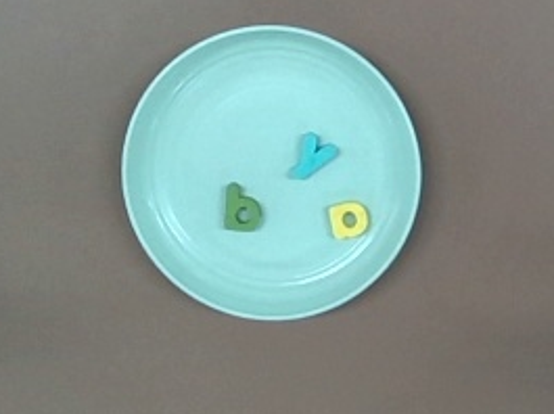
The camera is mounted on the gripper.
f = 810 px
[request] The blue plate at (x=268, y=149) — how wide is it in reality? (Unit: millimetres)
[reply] approx. 198 millimetres
